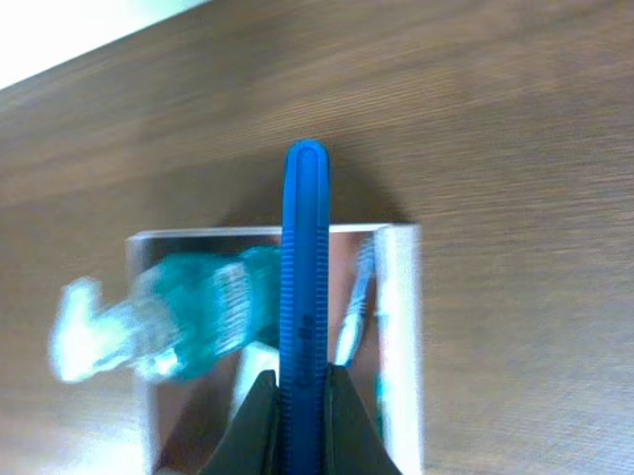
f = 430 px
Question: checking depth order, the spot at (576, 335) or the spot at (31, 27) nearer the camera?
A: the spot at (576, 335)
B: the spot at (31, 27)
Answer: A

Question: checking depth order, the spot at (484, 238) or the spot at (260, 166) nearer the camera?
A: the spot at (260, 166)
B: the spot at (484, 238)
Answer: B

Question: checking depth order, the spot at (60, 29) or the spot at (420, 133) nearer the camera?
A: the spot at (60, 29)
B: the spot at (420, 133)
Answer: B

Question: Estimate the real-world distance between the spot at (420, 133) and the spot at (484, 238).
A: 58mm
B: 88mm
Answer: B

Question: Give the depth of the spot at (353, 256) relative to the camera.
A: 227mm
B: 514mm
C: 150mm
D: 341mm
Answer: D

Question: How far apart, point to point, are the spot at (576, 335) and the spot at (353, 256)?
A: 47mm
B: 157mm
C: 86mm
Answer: B

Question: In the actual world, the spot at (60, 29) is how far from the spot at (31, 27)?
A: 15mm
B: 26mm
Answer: B

